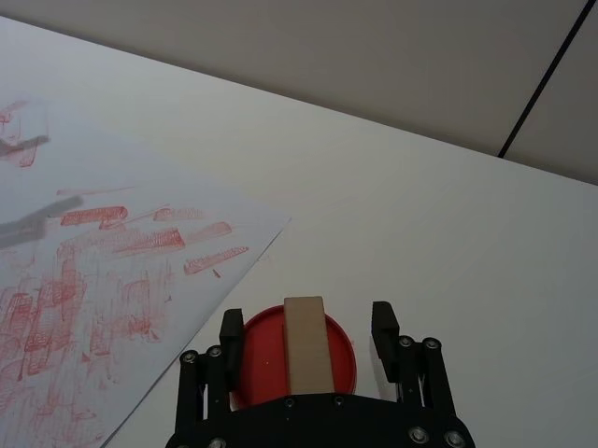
From where this photo was taken, how far away is point (17,137), in mm? A rough figure will do. Digits only. 303
From where this photo was taken, how far away is point (461,22), in mm? A rough figure will do. Digits only. 263
From where this photo was taken, how far away is point (332,212), in mm? A rough figure will do. Digits only. 274
From where this photo was taken, how far away is point (369,184), in mm? A rough figure will do. Digits only. 292
